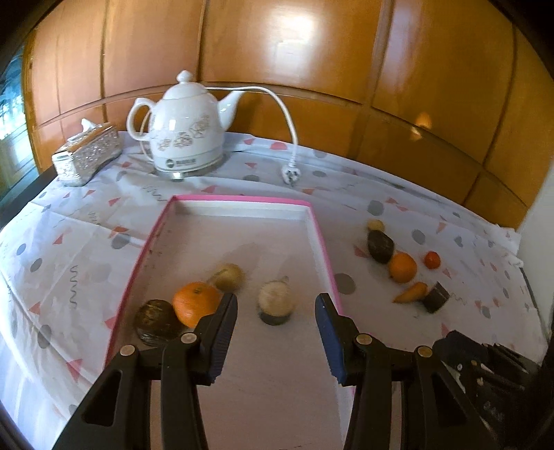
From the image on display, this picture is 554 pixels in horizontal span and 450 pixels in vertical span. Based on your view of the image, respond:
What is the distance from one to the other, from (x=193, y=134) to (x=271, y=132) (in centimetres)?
20.5

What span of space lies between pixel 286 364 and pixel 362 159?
461 mm

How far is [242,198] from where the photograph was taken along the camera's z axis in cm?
27.2

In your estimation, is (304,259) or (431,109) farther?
(431,109)

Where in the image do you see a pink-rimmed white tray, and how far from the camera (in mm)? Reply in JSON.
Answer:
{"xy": [317, 228], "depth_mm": 241}

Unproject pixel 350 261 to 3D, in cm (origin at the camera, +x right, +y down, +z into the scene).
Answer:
(9.4, 2.6, 25.4)

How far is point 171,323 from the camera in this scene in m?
0.151

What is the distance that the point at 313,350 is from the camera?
169 mm

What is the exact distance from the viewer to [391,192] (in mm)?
414

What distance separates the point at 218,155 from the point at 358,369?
40.9 cm

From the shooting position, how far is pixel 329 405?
13.2cm

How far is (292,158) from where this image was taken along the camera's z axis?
35.0 cm

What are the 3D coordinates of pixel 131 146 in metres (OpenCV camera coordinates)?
(-0.389, -0.255, 0.437)

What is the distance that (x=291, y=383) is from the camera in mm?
146

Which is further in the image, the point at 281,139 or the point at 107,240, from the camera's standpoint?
the point at 281,139

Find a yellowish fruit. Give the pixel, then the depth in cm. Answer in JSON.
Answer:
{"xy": [230, 277], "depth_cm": 20.0}

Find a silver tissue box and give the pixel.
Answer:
(87, 154)

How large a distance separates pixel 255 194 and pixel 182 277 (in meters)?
0.165

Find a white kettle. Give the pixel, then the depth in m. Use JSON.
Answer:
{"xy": [184, 128], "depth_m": 0.292}

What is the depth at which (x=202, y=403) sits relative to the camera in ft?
0.403

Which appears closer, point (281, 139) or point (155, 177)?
point (155, 177)

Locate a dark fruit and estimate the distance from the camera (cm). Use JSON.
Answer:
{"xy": [156, 322], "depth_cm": 14.4}
